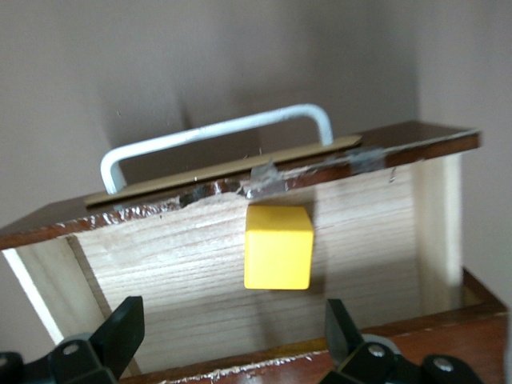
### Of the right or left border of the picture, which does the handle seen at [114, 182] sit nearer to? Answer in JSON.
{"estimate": "left"}

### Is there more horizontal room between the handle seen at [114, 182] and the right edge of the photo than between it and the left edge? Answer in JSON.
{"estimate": "yes"}

